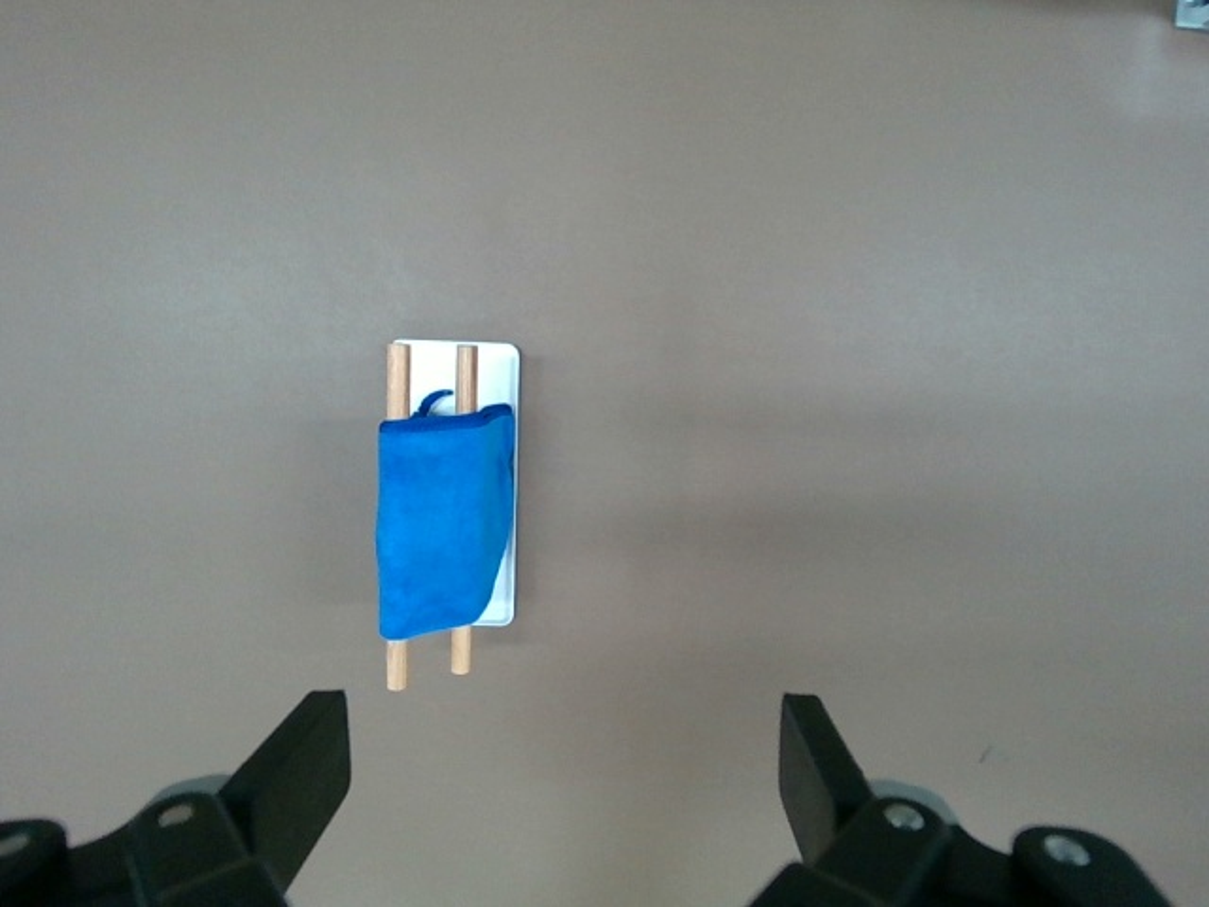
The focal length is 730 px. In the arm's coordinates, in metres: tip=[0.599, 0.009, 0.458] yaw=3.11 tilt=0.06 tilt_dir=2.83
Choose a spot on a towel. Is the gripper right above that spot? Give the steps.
Towel: pixel (444, 524)
Spot straight below the gripper: (567, 478)
Offset right in the picture ≈ -0.085 m
Offset up in the picture ≈ -0.014 m
Picture right, in the arm's axes = (cos(yaw), sin(yaw)) = (cos(3.11), sin(3.11)) = (-1.000, 0.032)
Picture up, in the arm's axes = (-sin(yaw), cos(yaw)) = (-0.032, -1.000)
Move = offset right * picture right + offset up * picture up = -0.085 * (-1.000, 0.032) + (-0.014) * (-0.032, -1.000) = (0.085, 0.011) m
Target = tip + move = (0.599, 0.009) + (0.085, 0.011) = (0.684, 0.020) m
Distance to move = sqrt(0.085^2 + 0.011^2) = 0.086 m
Lined up (within 0.02 m)? 0.086 >= 0.02, so no
